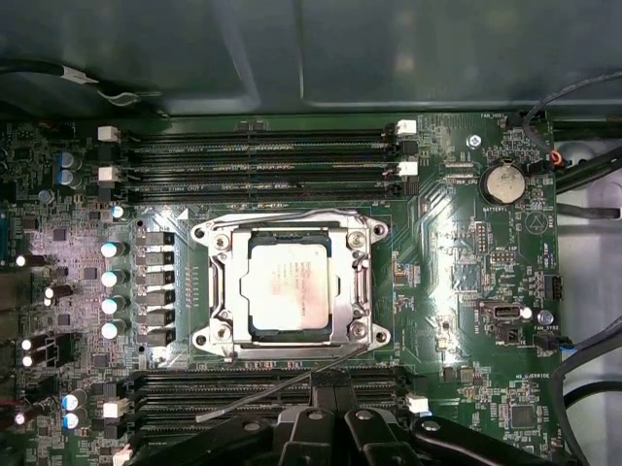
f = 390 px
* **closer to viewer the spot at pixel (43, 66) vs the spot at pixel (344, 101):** The spot at pixel (43, 66).
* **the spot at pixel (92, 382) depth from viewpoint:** 200 millimeters.
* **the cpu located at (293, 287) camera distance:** 195 millimeters.
